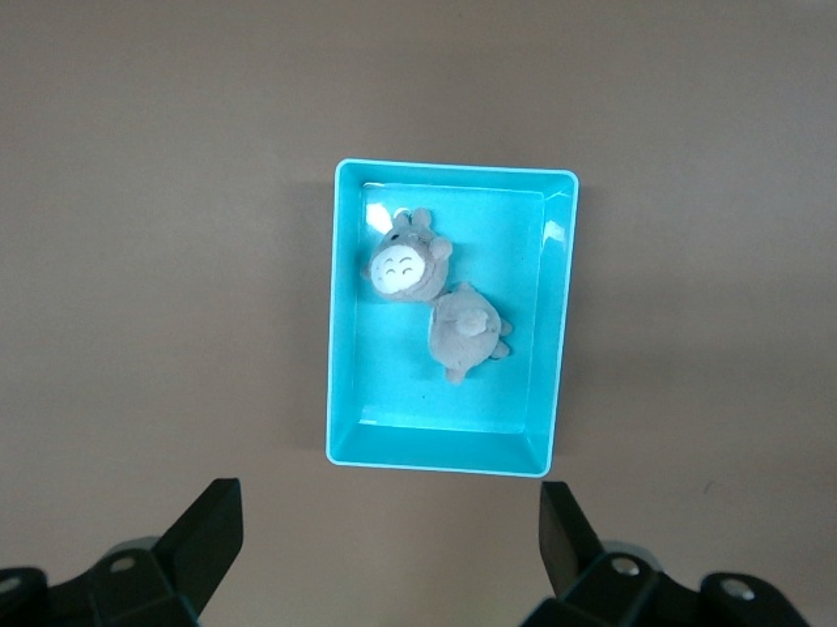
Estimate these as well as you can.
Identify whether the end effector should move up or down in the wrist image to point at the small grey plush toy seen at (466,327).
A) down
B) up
B
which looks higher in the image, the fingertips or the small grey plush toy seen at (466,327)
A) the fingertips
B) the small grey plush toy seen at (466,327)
B
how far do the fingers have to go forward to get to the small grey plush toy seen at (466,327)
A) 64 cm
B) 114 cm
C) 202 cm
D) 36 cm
D
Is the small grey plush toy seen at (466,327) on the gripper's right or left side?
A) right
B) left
A
